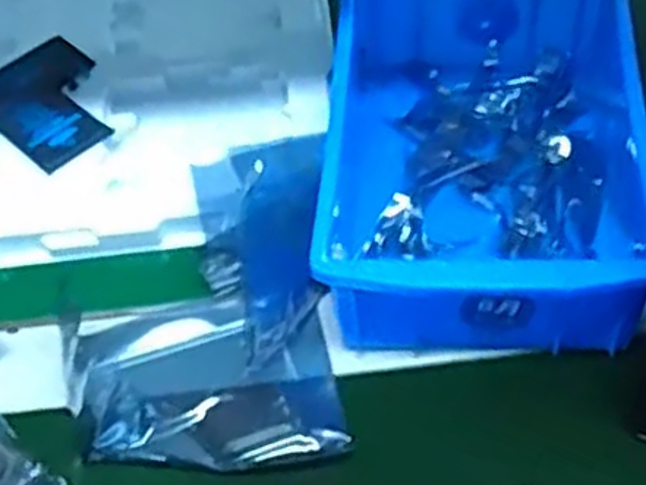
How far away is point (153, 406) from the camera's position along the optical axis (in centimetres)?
38.0

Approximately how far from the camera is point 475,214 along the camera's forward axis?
16.68 inches

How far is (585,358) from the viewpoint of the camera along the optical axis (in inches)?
15.03

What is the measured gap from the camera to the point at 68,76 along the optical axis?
1.624 ft

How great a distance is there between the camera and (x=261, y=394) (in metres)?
0.383

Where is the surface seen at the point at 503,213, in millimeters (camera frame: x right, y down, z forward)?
(82, -13, 422)

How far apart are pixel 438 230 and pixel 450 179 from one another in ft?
0.100

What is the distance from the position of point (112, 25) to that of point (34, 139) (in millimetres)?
93

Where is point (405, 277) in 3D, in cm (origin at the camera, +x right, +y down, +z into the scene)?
(3.0, 1.3, 34.3)

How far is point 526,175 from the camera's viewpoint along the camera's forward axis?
432 mm

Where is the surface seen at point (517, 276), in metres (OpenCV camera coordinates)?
(0.071, 0.012, 0.337)

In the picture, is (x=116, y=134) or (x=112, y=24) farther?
(x=112, y=24)

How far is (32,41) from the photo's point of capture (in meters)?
0.516

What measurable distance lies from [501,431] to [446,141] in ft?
0.473

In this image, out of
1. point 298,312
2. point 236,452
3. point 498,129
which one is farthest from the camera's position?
point 498,129

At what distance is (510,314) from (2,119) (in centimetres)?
27.9

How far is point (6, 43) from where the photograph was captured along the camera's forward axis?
1.718 ft

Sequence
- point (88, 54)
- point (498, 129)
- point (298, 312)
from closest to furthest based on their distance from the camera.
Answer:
point (298, 312) < point (498, 129) < point (88, 54)

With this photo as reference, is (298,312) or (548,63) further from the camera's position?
(548,63)

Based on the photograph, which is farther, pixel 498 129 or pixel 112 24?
pixel 112 24

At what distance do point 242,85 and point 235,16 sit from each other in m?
0.052

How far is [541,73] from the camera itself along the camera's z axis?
1.555 feet

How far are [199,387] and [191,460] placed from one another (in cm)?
3.2
